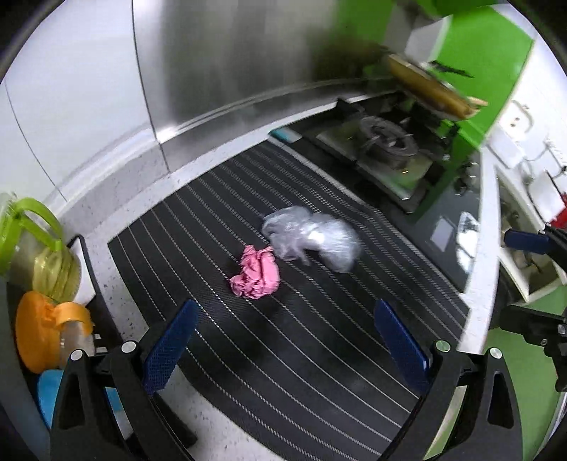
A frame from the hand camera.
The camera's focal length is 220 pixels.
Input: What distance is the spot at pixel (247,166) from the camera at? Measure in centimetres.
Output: 30.7 cm.
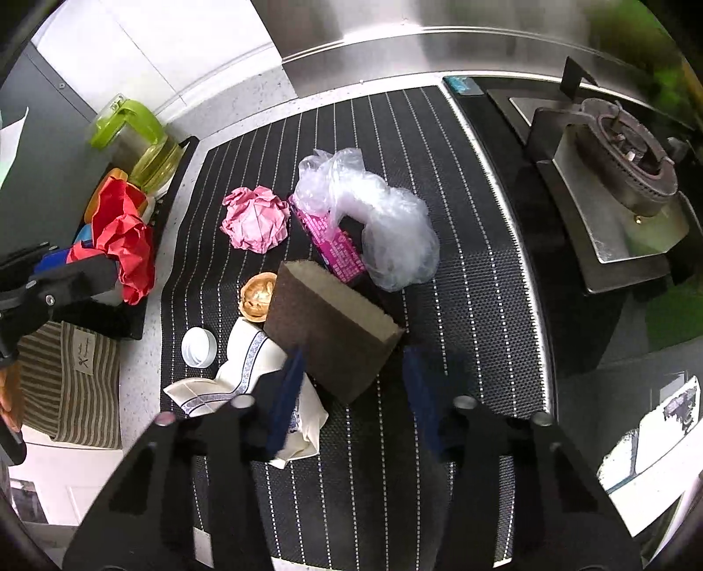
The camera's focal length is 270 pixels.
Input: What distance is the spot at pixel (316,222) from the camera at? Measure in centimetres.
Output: 16.2 cm.
